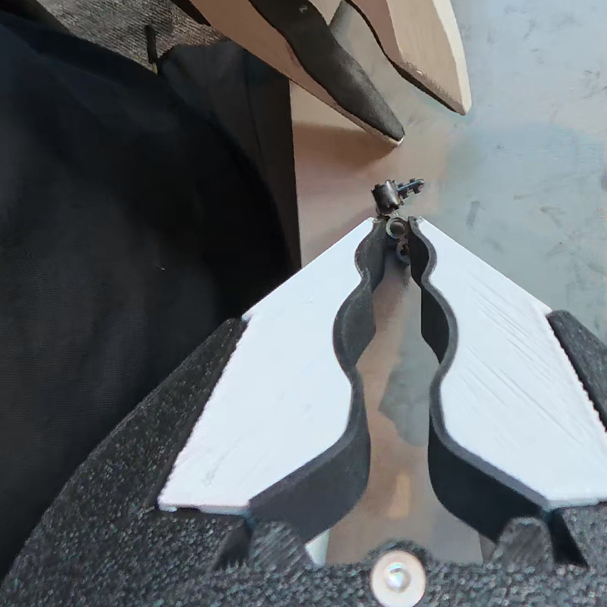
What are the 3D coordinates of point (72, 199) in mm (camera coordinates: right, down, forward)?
(-82, -40, 199)

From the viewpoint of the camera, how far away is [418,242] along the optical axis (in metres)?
0.123

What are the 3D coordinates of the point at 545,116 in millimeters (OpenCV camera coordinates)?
(73, -57, 130)

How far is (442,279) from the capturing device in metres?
0.103

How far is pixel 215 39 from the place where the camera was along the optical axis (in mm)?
1033

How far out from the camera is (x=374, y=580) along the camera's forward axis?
5.4 cm

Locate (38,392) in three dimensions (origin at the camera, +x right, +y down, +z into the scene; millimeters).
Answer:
(-82, 27, 179)

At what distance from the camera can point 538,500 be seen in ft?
0.197

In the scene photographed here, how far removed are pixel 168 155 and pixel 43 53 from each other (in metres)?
0.077

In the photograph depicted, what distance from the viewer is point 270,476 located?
0.070 metres

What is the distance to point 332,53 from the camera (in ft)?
0.450

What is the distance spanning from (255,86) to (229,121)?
0.026 metres

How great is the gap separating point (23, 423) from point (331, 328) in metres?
0.128

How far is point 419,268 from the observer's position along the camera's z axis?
0.125 meters

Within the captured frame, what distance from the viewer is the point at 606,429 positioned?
0.067m
